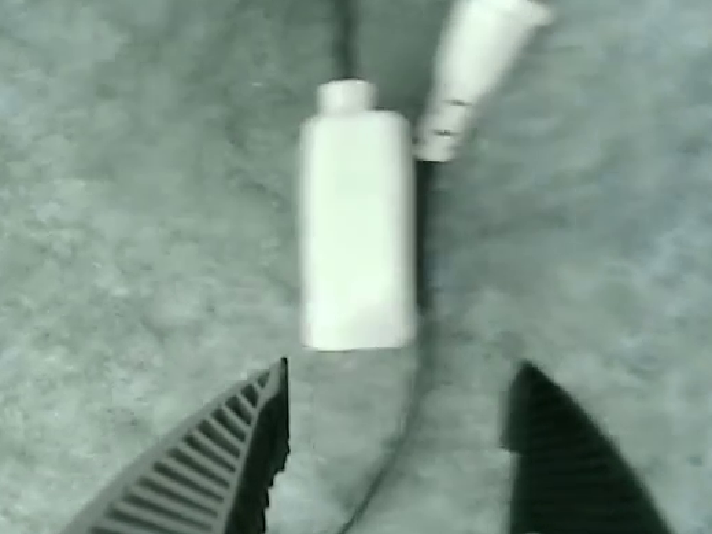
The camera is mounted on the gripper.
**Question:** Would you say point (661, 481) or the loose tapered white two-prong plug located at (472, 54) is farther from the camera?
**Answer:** Point (661, 481).

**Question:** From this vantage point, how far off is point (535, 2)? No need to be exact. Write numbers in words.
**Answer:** Fourteen centimetres.

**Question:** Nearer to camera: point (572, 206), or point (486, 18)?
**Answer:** Point (486, 18).

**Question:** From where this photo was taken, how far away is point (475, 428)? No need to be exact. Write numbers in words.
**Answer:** Seventeen centimetres.

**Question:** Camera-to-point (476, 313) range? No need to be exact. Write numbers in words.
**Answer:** Sixteen centimetres.

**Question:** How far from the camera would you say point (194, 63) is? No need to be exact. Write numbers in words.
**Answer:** Fifteen centimetres.

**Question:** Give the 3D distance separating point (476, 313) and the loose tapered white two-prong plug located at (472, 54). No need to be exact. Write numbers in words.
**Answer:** Six centimetres.

